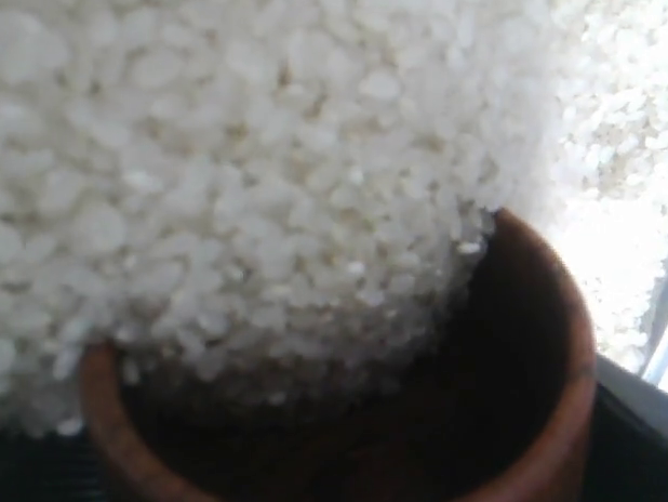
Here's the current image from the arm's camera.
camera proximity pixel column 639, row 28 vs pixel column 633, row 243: pixel column 639, row 28
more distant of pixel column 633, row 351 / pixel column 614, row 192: pixel column 633, row 351
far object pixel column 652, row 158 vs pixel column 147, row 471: pixel column 652, row 158
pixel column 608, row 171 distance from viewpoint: 13 cm
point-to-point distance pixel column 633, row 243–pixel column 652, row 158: 2 cm
